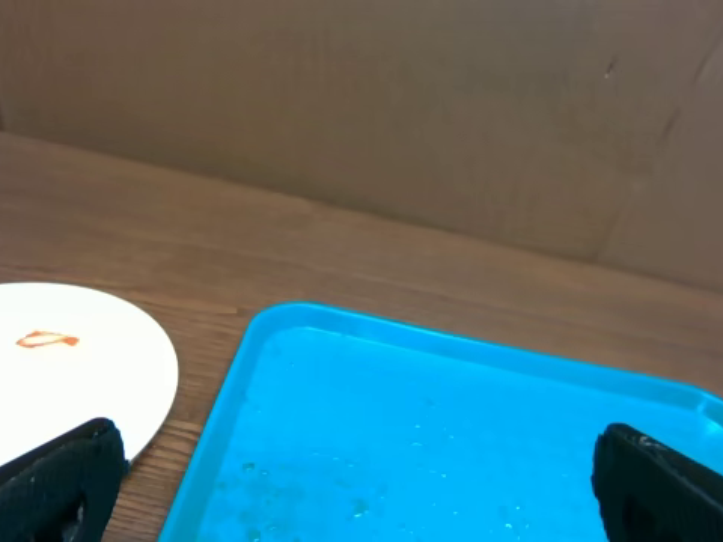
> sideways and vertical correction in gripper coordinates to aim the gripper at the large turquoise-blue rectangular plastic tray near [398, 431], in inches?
Move the gripper 1.0 inches to the right and 6.3 inches down.
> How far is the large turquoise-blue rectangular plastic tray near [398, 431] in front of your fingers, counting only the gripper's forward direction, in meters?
I'd say 0.170 meters.
